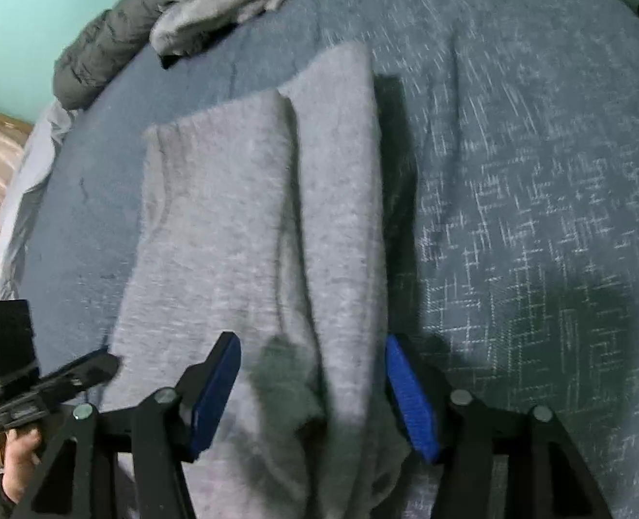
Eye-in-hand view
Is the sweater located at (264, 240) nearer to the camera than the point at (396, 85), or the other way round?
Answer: The sweater located at (264, 240).
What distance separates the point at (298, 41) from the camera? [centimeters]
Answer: 26.2 centimeters.
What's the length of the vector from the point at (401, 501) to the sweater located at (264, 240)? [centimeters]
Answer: 16.3 centimeters.
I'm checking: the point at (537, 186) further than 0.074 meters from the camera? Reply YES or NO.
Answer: YES.
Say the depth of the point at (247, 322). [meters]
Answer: 0.147 meters.
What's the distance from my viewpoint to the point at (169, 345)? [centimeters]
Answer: 16.8 centimeters.
